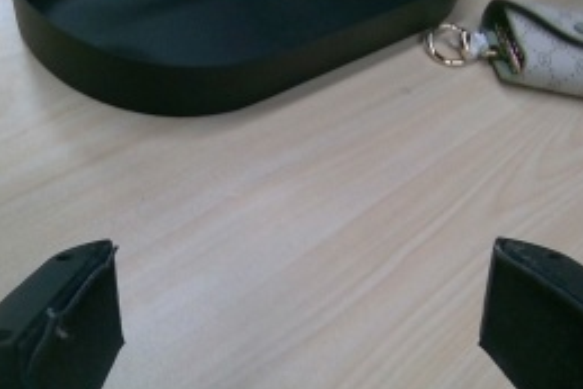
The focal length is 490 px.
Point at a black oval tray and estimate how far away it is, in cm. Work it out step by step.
Position in the image: (176, 39)
Endpoints: (25, 40), (397, 40)
Size in pixels = 397 - 25 = 372 px
True size: about 19.5 cm
Depth = focal length * true size / size in pixels = 490 * 19.5 / 372 = 25.7 cm
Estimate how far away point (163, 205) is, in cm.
19.7
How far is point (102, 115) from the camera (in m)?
0.215
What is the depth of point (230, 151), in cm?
21.9
